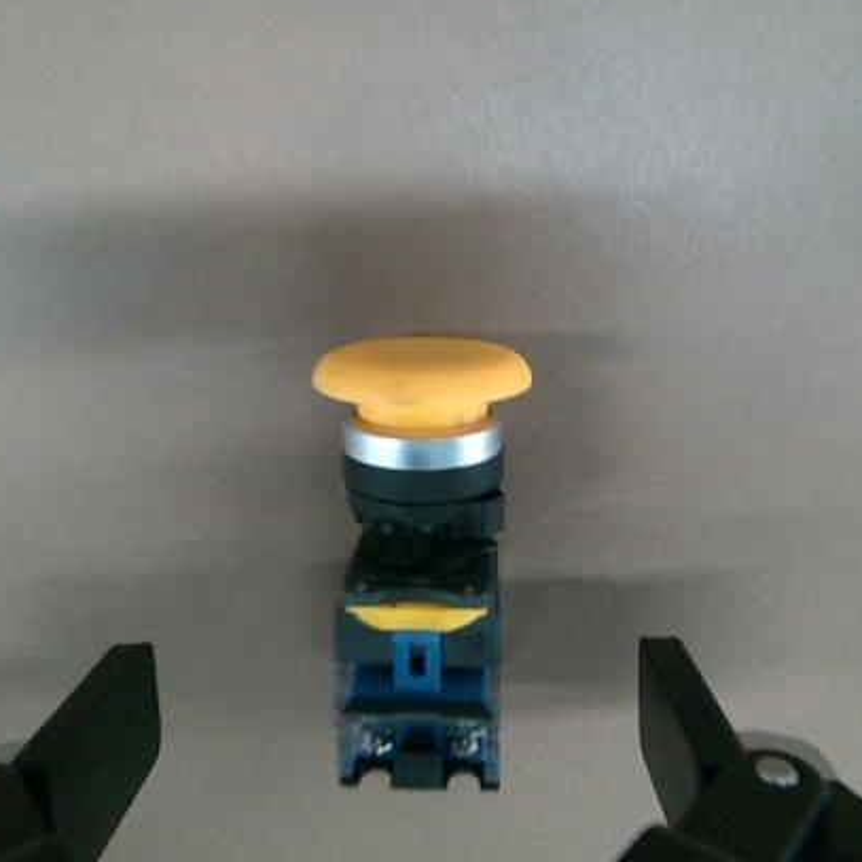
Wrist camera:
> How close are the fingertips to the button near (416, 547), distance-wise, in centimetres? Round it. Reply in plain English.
Straight-line range from the fingertips to the button near (416, 547): 3 centimeters.
